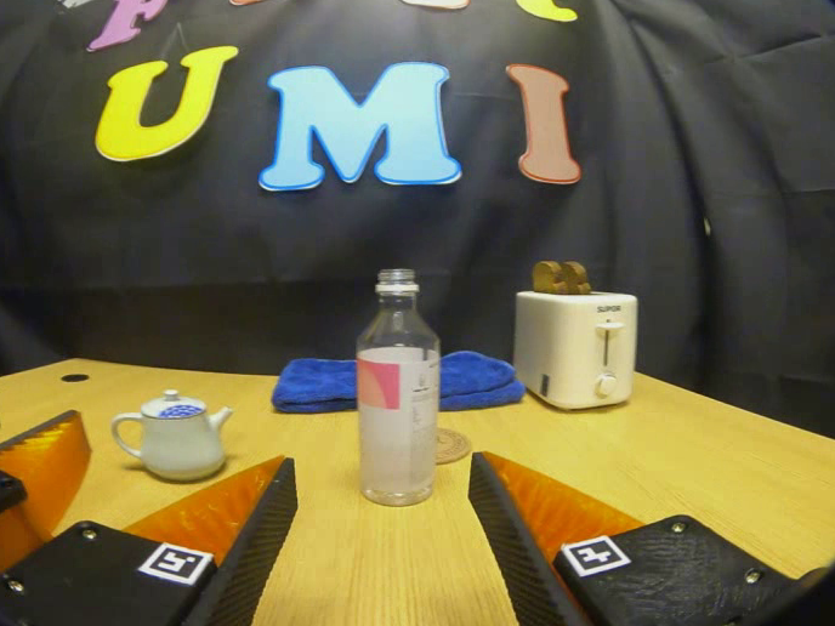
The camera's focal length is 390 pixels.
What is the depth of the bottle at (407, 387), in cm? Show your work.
Real size: about 5.6 cm
Edge pixels: (357, 387), (438, 387)
Size in pixels = 438 - 357 = 81 px
Distance from the camera = focal length * real size / size in pixels = 390 * 5.6 / 81 = 27.0 cm
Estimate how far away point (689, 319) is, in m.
0.69
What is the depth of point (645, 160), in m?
0.67
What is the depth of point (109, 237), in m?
0.64
